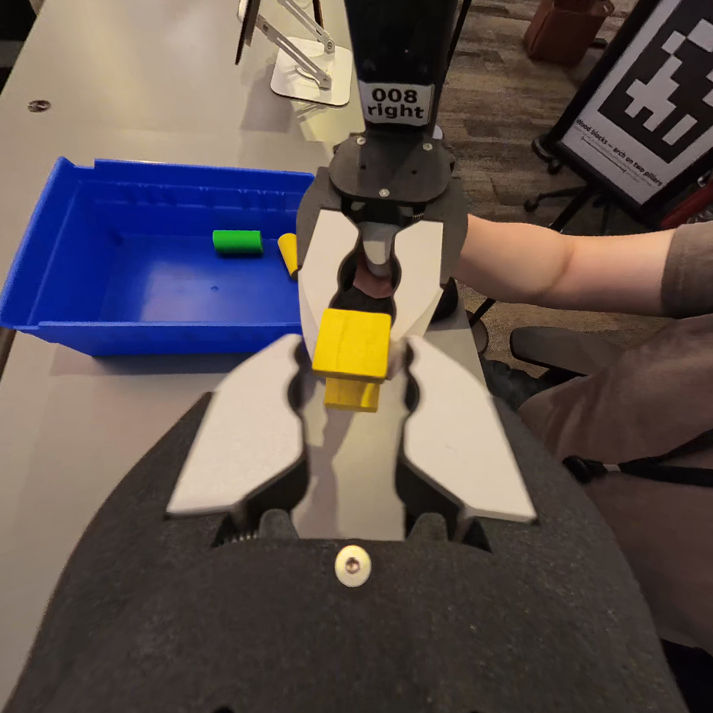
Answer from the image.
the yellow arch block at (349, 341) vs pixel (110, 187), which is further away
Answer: pixel (110, 187)
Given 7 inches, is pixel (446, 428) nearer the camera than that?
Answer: yep
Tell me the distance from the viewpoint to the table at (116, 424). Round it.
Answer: around 13 inches
